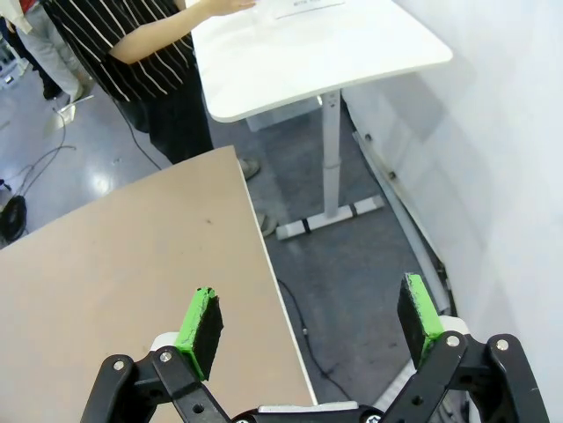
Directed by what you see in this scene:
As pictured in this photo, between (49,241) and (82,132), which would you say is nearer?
(49,241)

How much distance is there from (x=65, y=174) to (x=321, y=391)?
6.769 ft

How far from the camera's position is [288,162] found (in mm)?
1737

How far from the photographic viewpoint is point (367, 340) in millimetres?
1231

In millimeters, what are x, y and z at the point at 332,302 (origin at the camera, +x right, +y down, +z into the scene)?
(215, 366, 1321)

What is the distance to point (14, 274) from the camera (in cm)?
49.9

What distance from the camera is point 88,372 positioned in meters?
0.40

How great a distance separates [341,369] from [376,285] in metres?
0.40

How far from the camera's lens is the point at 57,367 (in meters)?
0.41

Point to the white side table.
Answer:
[308, 53]

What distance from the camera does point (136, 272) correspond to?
49.3 cm

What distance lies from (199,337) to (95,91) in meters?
2.94

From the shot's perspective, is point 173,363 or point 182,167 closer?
point 173,363

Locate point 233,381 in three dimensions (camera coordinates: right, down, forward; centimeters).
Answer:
(-6.8, 22.8, 39.9)

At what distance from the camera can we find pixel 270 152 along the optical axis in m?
1.78

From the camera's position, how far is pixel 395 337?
1.23 metres

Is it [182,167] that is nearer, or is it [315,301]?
[182,167]

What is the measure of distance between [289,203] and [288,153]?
334 millimetres
